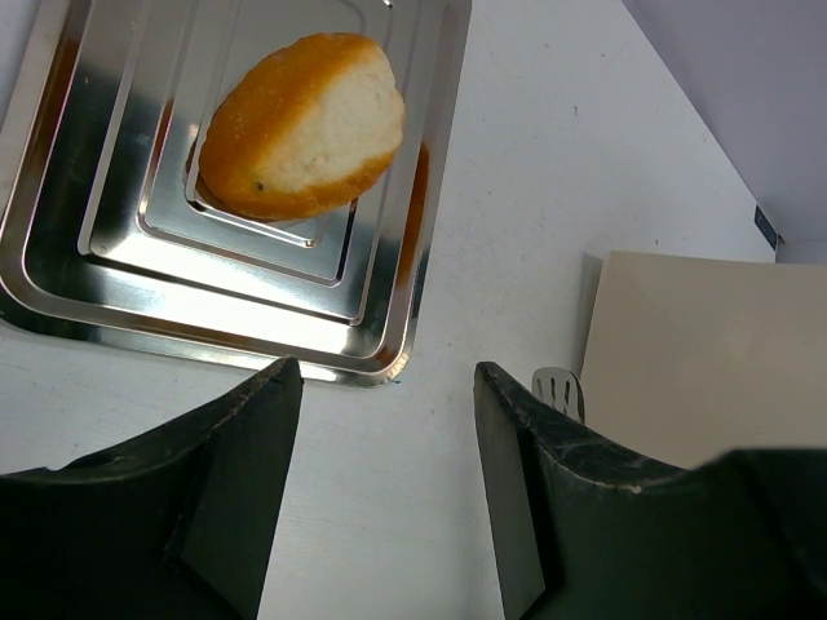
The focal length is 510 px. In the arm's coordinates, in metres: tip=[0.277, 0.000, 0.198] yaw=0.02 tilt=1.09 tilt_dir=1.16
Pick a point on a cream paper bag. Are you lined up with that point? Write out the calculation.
Cream paper bag: pixel (685, 349)
Going straight down, the gripper lands at: (198, 357)
Gap right in the picture ~ 0.379 m
Gap up in the picture ~ 0.001 m
Picture right, in the arm's axes = (cos(yaw), sin(yaw)) = (cos(0.02), sin(0.02)) = (1.000, 0.020)
Picture up, in the arm's axes = (-sin(yaw), cos(yaw)) = (-0.020, 1.000)
Move = gap right * picture right + gap up * picture up = 0.379 * (1.000, 0.020) + 0.001 * (-0.020, 1.000) = (0.379, 0.009) m
Target = tip + move = (0.277, 0.000) + (0.379, 0.009) = (0.656, 0.009) m
Distance to move = sqrt(0.379**2 + 0.009**2) = 0.379 m
Lined up (within 0.02 m)? 0.379 >= 0.02, so no
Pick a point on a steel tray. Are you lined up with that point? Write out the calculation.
Steel tray: pixel (52, 297)
Going straight down, the gripper lands at: (198, 357)
Gap right in the picture ~ -0.071 m
Gap up in the picture ~ 0.031 m
Picture right, in the arm's axes = (cos(yaw), sin(yaw)) = (cos(0.02), sin(0.02)) = (1.000, 0.020)
Picture up, in the arm's axes = (-sin(yaw), cos(yaw)) = (-0.020, 1.000)
Move = gap right * picture right + gap up * picture up = -0.071 * (1.000, 0.020) + 0.031 * (-0.020, 1.000) = (-0.072, 0.030) m
Target = tip + move = (0.277, 0.000) + (-0.072, 0.030) = (0.205, 0.030) m
Distance to move = sqrt((-0.072)**2 + 0.030**2) = 0.078 m
Lined up (within 0.02 m)? 0.078 >= 0.02, so no
